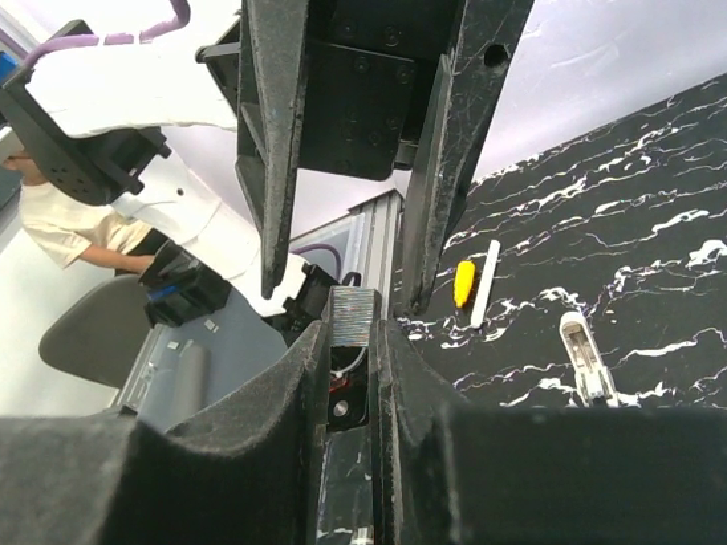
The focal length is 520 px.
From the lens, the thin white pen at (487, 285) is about 60.5 centimeters away.
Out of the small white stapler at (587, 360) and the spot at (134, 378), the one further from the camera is the spot at (134, 378).
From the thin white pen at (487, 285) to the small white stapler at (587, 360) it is 18.1 centimeters.
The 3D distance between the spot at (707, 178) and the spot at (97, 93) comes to 56.8 centimeters.
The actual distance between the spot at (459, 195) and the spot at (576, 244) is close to 46.1 centimeters.
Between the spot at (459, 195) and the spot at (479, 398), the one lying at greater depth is the spot at (479, 398).
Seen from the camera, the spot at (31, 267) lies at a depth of 207.1 centimeters.
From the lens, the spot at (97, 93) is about 36.6 centimeters away.
